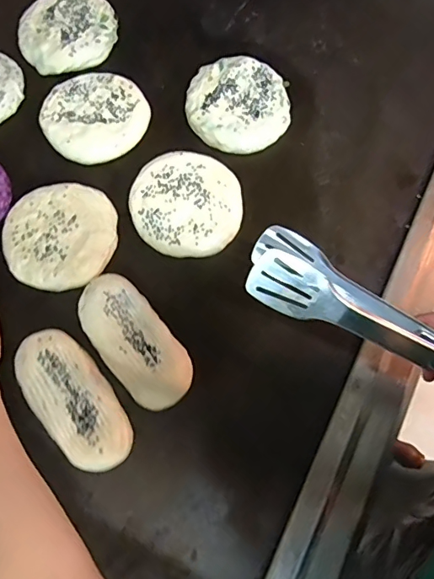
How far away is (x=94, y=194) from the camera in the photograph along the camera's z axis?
0.521m

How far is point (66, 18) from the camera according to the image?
1.938 feet

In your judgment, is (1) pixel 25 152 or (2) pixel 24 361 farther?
(1) pixel 25 152

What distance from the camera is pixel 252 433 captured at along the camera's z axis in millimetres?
468

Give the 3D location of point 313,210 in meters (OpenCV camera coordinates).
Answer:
(0.108, -0.089, 0.537)

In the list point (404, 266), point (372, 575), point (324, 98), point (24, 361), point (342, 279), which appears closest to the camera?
point (342, 279)

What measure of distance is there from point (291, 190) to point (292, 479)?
0.304 m

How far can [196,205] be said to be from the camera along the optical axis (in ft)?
1.676

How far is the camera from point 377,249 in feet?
1.689

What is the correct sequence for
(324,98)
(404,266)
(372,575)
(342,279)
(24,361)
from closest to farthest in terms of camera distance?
1. (342,279)
2. (24,361)
3. (404,266)
4. (324,98)
5. (372,575)

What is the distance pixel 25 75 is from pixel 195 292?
14.15 inches

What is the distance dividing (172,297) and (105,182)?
0.160m

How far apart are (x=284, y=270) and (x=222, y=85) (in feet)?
1.007

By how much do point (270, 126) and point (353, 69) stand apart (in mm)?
149

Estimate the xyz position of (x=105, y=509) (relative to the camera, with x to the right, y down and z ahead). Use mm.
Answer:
(-103, 203, 442)

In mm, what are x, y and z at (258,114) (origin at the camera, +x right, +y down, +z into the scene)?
(47, -201, 543)

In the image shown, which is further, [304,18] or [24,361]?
[304,18]

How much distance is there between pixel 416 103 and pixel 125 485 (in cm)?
53.4

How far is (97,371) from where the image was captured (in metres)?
0.465

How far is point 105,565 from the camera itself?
0.424 m

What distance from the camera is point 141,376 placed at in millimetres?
453

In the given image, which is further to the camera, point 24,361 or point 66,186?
point 66,186

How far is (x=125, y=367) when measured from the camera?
0.456 metres
